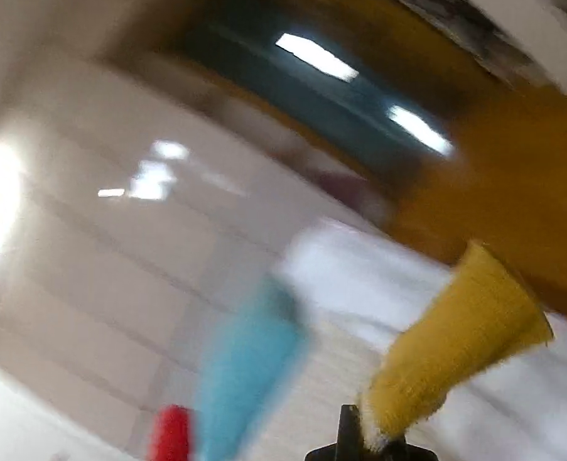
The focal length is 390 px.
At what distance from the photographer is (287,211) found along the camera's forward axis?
7.061 feet

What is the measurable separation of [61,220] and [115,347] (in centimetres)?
82.1

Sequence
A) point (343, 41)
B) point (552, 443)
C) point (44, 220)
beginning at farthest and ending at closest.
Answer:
point (343, 41)
point (44, 220)
point (552, 443)

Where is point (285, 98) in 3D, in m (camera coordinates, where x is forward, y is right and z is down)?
(2.911, -0.021, -1.031)

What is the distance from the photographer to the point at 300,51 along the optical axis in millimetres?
2884

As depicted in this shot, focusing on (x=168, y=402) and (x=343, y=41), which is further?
(x=343, y=41)

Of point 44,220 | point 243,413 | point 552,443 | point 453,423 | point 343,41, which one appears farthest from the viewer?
point 343,41

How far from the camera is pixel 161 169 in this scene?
2.13 meters

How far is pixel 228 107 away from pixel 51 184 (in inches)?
54.80

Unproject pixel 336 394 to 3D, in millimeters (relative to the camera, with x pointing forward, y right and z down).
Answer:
(556, 77, 251)

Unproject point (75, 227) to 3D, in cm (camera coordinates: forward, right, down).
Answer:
(208.9, -124.5, -8.4)

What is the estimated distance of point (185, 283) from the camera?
2111 millimetres

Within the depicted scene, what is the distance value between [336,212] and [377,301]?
1604 millimetres

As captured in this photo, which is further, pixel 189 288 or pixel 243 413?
pixel 189 288

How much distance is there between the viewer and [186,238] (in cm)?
211.9

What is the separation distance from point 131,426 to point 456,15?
9.482 ft

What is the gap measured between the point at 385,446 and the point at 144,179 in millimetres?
2226

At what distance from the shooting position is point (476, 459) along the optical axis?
241 mm

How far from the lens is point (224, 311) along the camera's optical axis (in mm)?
2117

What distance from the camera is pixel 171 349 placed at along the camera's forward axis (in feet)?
6.88

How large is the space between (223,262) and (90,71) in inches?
60.43

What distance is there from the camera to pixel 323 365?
66.8 cm
